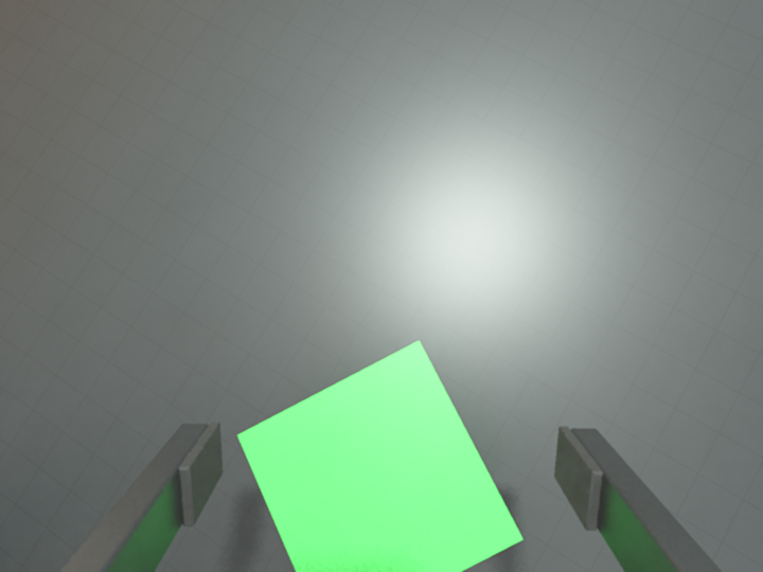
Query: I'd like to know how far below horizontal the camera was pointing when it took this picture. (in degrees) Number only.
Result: 79
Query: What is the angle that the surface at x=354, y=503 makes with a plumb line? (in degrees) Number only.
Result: 90
